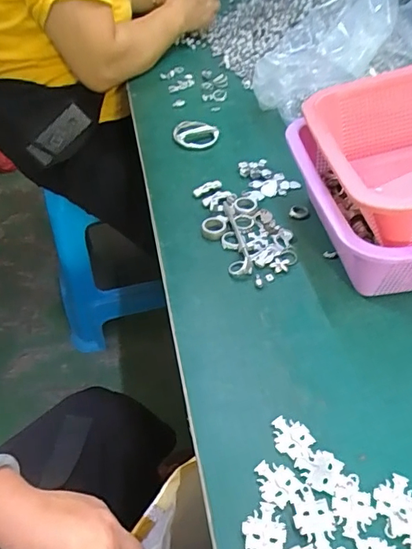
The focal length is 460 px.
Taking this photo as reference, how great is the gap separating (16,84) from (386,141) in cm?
63.0

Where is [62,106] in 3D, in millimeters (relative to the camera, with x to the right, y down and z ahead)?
(-254, -297, 813)

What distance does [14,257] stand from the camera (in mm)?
1560

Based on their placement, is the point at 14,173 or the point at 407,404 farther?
the point at 14,173

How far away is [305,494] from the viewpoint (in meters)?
0.29

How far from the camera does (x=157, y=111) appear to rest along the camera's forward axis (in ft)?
2.29

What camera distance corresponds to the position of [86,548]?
30.7cm

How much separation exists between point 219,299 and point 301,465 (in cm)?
16.0

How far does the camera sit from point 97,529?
0.32 m

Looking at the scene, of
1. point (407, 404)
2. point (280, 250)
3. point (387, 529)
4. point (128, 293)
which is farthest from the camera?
point (128, 293)

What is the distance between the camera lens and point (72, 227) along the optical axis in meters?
1.02

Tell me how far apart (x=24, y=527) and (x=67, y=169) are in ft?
2.24

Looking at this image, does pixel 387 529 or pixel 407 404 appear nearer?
pixel 387 529

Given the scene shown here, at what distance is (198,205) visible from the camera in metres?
0.52

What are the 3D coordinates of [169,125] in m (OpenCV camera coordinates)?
(-0.052, -0.213, 0.657)

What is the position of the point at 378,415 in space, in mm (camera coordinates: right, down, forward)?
(126, 103, 331)

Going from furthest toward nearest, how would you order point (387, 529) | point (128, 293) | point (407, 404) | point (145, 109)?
point (128, 293), point (145, 109), point (407, 404), point (387, 529)

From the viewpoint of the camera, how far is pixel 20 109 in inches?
30.96

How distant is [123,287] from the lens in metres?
1.16

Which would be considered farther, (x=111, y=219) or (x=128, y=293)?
(x=128, y=293)

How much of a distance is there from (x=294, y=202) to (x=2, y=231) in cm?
143.9

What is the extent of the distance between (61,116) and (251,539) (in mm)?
750

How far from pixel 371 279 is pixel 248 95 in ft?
1.45
